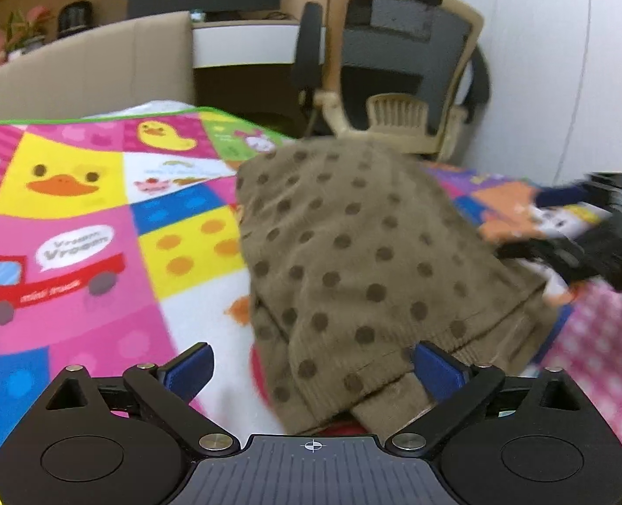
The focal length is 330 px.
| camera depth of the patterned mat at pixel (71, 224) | 11.5 inches |
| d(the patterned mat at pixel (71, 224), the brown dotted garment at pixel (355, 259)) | 12.5 inches |
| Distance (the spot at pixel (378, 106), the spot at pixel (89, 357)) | 36.2 inches |
